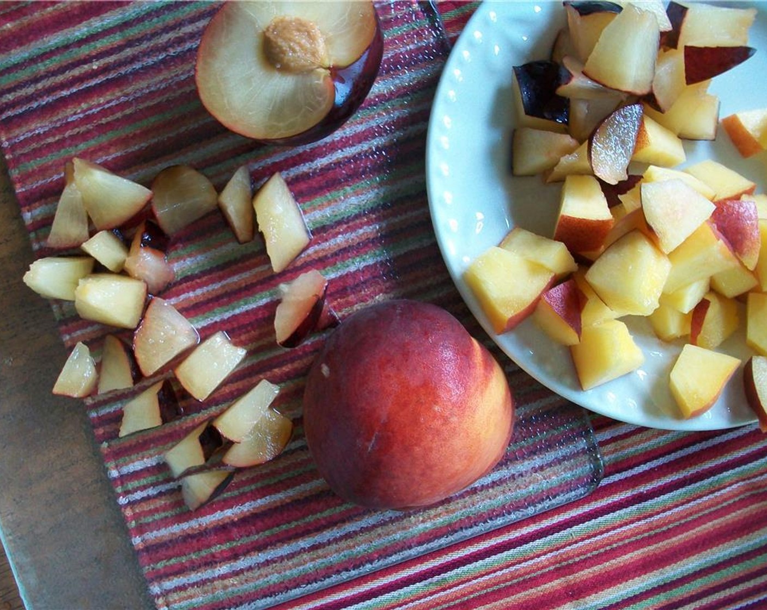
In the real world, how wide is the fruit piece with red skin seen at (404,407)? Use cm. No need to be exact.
It measures about 7 centimetres.
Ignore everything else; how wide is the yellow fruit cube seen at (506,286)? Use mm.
About 24 millimetres across.
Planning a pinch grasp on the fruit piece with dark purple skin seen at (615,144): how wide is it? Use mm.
My estimate is 16 millimetres.
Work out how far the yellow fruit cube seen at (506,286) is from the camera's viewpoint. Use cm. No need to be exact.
Its depth is about 36 centimetres.
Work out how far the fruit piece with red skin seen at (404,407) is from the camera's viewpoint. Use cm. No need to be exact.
It's 34 centimetres away.
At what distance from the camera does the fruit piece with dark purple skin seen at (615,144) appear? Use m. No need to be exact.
Its depth is about 0.37 metres.
